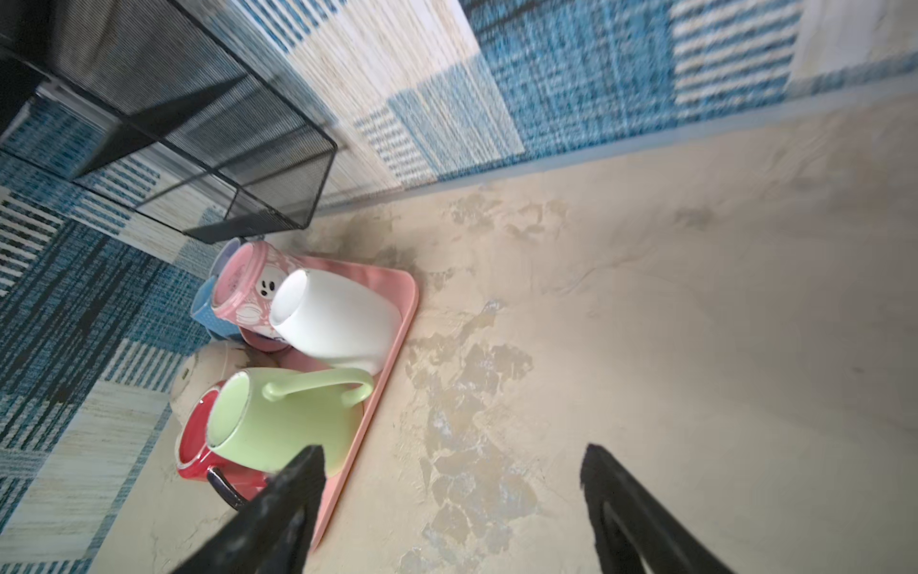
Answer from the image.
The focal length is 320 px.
On the horizontal axis of the image, the gripper is positioned relative to the pink mug at x=256, y=270 on the right.
camera-frame move from the pink mug at x=256, y=270 to the white mug at x=333, y=317: 9.1 cm to the right, 4.0 cm down and 4.1 cm back
